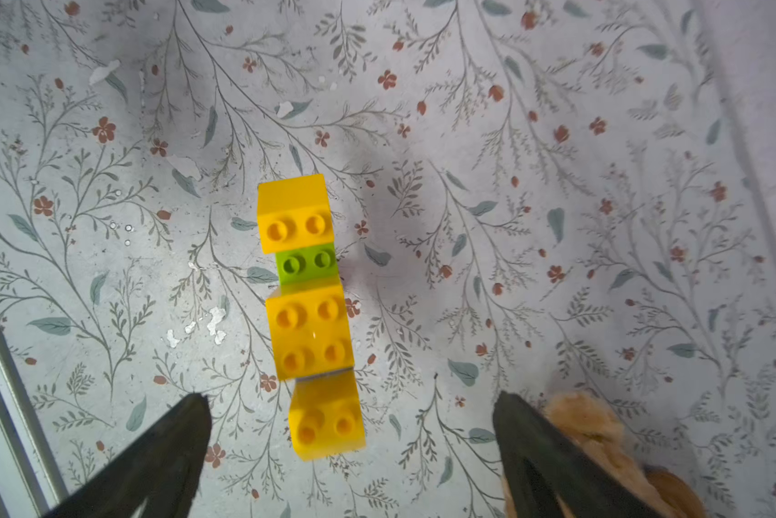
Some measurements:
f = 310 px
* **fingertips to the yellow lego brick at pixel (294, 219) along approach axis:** 6 centimeters.
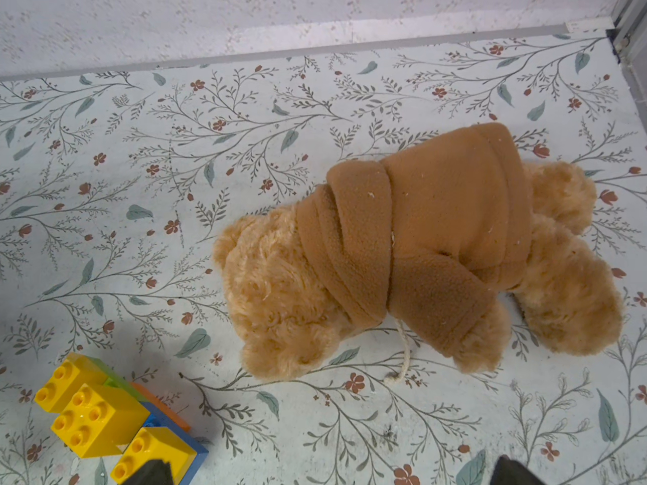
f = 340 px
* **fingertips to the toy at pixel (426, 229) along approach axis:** 14 centimeters.
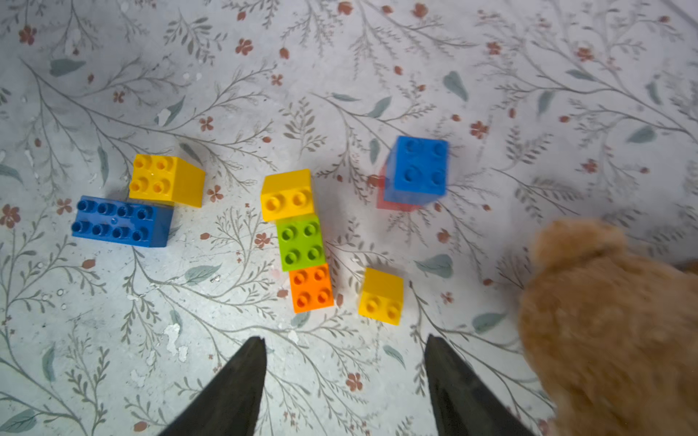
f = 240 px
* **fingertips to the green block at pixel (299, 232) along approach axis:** 9 centimeters.
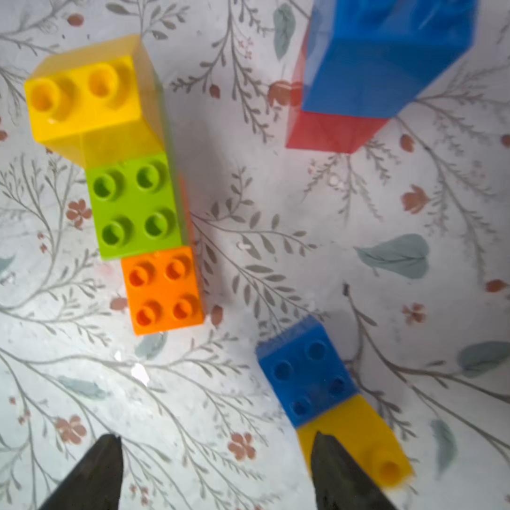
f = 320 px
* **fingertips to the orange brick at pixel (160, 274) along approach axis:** 6 centimeters.
